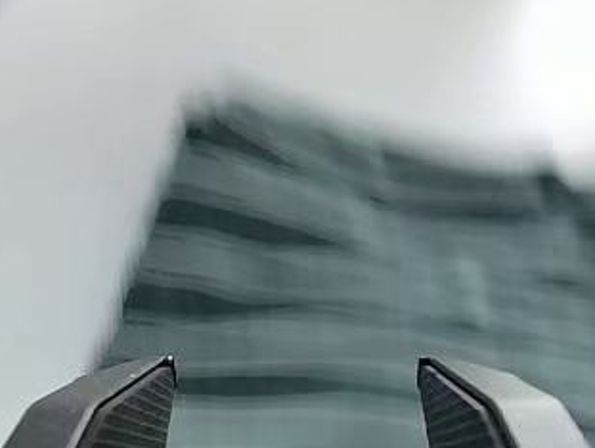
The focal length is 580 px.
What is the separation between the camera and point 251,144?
10.59 inches

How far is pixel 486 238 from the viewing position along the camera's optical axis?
0.252 metres

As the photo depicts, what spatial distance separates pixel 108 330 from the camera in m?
0.198

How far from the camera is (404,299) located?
0.217 meters

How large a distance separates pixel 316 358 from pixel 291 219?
0.222 feet

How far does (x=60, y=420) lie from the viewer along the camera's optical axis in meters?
0.067

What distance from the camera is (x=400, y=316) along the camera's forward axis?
210 millimetres

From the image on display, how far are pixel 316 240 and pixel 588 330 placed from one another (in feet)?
0.371

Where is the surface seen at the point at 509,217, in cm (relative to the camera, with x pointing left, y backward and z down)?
(-9.5, -26.3, -0.2)

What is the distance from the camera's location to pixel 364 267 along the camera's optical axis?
225mm

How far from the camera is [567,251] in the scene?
253mm

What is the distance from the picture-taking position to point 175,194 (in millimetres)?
244

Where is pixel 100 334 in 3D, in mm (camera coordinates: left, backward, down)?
(68, -197, 38)

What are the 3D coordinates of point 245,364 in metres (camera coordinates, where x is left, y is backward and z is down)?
(0.017, -0.187, 0.046)
